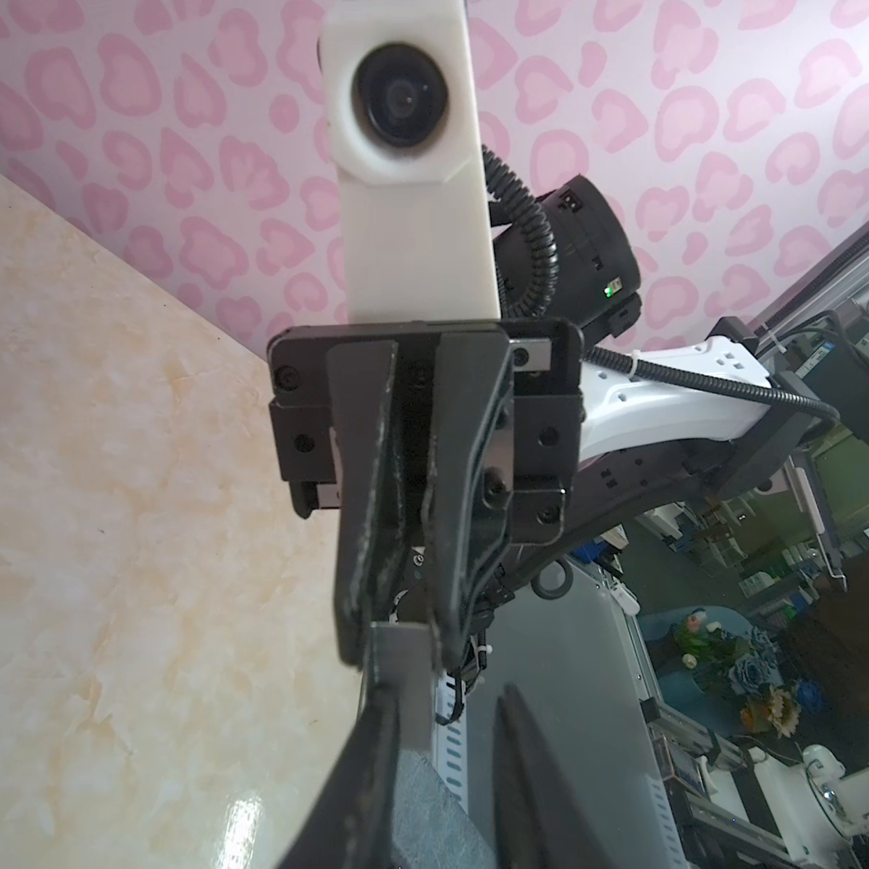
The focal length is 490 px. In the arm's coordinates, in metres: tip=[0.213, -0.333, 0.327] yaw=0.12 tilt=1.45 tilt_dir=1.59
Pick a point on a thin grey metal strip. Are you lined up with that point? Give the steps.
Thin grey metal strip: pixel (405, 699)
Spot straight below the gripper: below the picture
Offset right in the picture ≈ -0.009 m
Offset up in the picture ≈ -0.001 m
Picture right, in the arm's axes = (cos(yaw), sin(yaw)) = (cos(0.12), sin(0.12)) = (0.993, 0.120)
Picture up, in the arm's axes = (-sin(yaw), cos(yaw)) = (-0.120, 0.993)
Move = offset right × picture right + offset up × picture up = -0.009 × (0.993, 0.120) + (-0.001) × (-0.120, 0.993) = (-0.009, -0.002) m
Goal = tip + move = (0.213, -0.333) + (-0.009, -0.002) = (0.204, -0.335) m
Distance to move = √((-0.009)² + (-0.002)²) = 0.009 m
Lined up (within 0.02 m)? 0.009 < 0.02, so yes
